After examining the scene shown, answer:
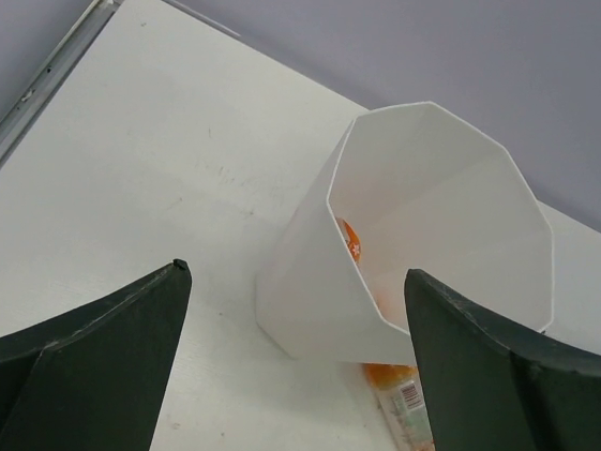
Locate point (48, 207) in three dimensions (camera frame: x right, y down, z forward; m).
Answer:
(-0.288, -0.021, 0.484)

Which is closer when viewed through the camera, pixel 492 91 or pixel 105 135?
pixel 105 135

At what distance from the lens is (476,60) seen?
2.083 feet

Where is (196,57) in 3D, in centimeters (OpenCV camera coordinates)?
(-15.8, -25.7, 64.5)

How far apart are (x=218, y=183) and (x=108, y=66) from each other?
0.221 metres

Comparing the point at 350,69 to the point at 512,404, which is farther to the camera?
the point at 350,69

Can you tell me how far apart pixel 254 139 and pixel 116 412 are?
0.560 metres

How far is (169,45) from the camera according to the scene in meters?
0.635

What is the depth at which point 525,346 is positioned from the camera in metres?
0.079

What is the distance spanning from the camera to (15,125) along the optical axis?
20.30 inches

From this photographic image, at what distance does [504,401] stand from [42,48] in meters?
0.663

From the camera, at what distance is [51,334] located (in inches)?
3.33

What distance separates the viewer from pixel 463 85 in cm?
67.8

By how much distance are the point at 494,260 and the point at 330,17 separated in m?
0.448

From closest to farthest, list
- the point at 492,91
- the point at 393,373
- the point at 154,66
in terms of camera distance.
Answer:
the point at 393,373 < the point at 154,66 < the point at 492,91

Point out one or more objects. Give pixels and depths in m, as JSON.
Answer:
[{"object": "orange bottle", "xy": [408, 416], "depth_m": 0.503}, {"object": "bin", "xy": [440, 234], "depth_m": 0.451}]

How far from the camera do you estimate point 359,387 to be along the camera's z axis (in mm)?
546

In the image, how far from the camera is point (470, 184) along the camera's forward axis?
0.415 metres
